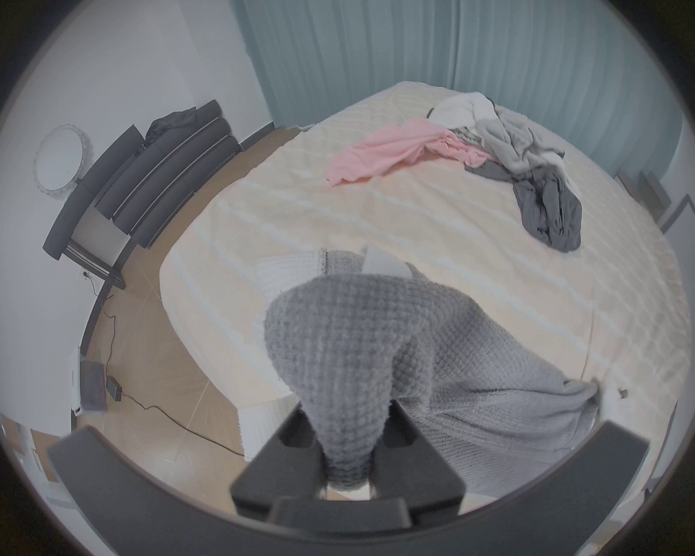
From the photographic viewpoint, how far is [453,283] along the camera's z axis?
0.220 m

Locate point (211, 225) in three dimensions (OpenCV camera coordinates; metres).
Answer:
(-0.278, -0.107, 0.331)

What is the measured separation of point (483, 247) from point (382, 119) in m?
0.501

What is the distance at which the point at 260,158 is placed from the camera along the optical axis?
4.319ft

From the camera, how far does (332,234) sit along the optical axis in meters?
0.275

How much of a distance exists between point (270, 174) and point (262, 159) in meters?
1.280

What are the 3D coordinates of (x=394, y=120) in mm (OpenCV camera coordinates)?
(143, -465, 446)

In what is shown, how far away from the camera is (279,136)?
147.5 centimetres

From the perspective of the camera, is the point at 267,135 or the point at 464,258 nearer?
the point at 464,258

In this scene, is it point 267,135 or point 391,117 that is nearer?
point 391,117

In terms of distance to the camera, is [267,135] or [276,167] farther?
[267,135]

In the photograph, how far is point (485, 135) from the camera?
256 mm

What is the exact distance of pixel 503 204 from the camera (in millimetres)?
272

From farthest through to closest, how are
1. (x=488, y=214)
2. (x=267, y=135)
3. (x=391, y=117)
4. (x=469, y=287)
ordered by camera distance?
(x=267, y=135)
(x=391, y=117)
(x=488, y=214)
(x=469, y=287)

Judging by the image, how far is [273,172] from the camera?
0.390m

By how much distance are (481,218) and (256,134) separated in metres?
2.082

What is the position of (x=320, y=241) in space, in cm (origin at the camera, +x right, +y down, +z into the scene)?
(-3.6, -5.3, 27.1)

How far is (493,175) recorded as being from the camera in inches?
11.71

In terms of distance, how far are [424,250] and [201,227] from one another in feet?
1.418

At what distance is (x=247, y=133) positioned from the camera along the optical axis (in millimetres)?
1384

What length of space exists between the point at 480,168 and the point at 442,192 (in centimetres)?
13.5

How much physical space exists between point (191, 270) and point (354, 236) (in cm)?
29.6

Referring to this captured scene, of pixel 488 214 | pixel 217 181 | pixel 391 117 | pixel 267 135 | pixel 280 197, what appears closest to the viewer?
pixel 488 214
